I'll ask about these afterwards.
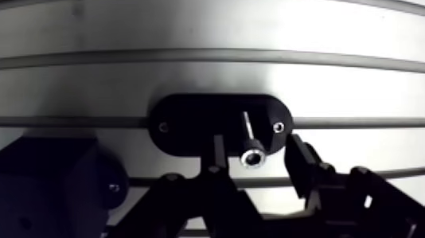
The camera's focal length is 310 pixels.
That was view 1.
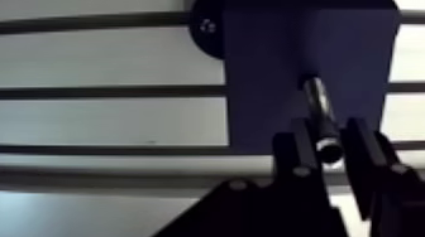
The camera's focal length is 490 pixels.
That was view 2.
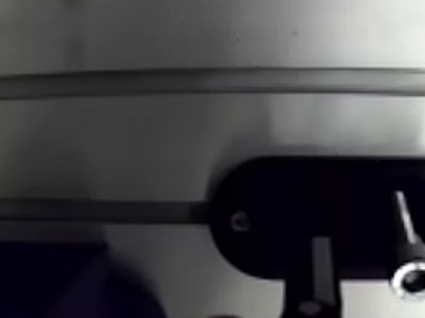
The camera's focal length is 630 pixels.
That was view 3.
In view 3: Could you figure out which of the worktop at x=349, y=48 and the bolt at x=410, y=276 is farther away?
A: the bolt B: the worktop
B: the worktop
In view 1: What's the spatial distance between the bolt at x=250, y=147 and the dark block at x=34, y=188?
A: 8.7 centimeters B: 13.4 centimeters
B: 13.4 centimeters
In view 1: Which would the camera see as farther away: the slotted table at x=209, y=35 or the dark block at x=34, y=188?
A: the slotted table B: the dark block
A: the slotted table
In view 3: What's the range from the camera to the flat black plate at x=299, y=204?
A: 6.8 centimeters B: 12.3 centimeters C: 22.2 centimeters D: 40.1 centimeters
C: 22.2 centimeters
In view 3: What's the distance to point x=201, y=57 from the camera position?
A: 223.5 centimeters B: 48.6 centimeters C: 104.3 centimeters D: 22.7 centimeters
D: 22.7 centimeters
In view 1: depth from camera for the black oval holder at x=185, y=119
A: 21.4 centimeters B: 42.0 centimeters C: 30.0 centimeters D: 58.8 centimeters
A: 21.4 centimeters
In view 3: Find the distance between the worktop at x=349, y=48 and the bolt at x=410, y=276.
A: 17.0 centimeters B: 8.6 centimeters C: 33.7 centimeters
B: 8.6 centimeters
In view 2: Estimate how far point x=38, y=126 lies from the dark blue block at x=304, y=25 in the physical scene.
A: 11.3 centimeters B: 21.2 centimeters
B: 21.2 centimeters
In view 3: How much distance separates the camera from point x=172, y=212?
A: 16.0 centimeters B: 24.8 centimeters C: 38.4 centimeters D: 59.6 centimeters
B: 24.8 centimeters
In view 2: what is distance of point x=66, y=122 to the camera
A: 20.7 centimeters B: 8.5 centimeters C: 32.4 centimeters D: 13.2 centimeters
C: 32.4 centimeters
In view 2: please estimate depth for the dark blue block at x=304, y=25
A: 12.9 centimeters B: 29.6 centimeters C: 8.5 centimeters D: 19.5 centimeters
D: 19.5 centimeters
